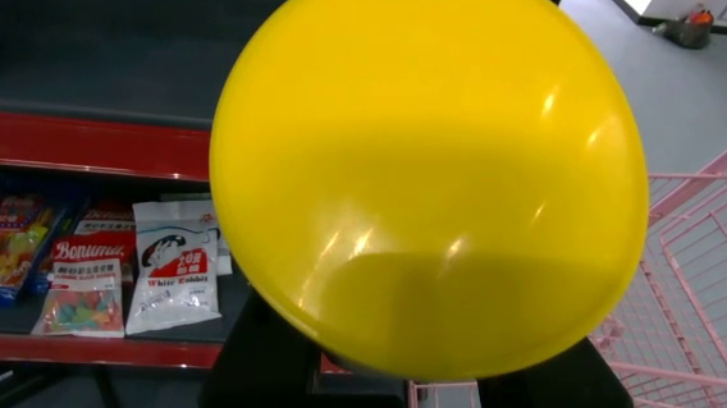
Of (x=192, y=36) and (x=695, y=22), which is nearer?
(x=192, y=36)

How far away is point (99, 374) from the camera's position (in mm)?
943

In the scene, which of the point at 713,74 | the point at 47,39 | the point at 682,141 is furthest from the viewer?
the point at 713,74

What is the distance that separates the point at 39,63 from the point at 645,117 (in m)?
2.850

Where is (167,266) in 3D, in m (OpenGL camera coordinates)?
(-0.316, -0.102, -0.662)

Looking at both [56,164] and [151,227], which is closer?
[56,164]

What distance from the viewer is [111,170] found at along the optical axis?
324 mm

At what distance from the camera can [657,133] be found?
2.363 m

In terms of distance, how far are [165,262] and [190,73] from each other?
396 millimetres

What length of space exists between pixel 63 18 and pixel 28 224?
1.437 feet

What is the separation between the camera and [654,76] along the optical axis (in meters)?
2.722

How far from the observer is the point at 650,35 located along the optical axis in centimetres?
305.2

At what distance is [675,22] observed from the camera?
124.79 inches

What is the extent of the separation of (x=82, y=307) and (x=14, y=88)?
0.418m

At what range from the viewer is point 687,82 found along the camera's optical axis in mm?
2720

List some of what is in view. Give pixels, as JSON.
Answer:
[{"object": "pink cart", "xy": [716, 302]}]

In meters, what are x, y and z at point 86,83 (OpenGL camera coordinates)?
(-0.230, 0.100, -0.342)

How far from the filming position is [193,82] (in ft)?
1.194
